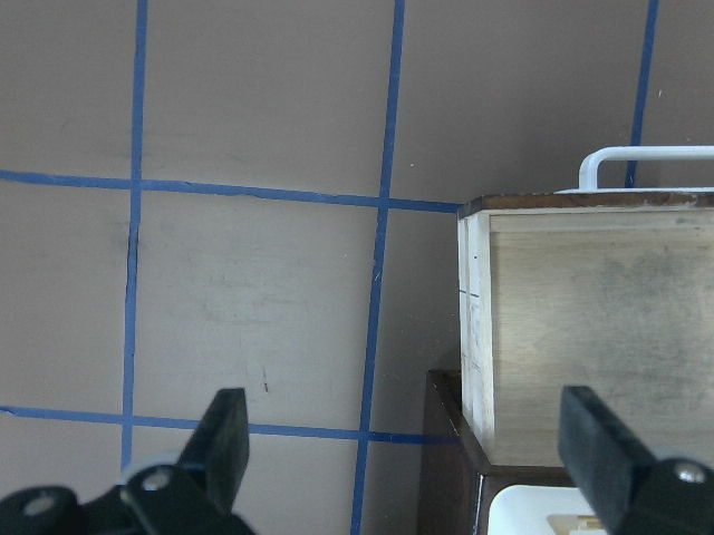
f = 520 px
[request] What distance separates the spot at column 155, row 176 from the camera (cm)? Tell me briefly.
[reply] Looking through the camera, the spot at column 155, row 176 is about 49.8 centimetres away.
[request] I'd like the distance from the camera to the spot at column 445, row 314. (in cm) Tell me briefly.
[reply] The distance between the lens and the spot at column 445, row 314 is 51.7 centimetres.
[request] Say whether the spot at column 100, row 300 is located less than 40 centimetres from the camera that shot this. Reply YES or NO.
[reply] NO
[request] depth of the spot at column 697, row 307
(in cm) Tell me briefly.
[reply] The distance between the lens and the spot at column 697, row 307 is 40.1 centimetres.
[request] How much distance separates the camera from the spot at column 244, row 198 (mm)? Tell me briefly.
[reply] Along the camera's viewing axis, the spot at column 244, row 198 is 502 millimetres out.
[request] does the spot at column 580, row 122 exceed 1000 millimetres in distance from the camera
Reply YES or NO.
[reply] NO
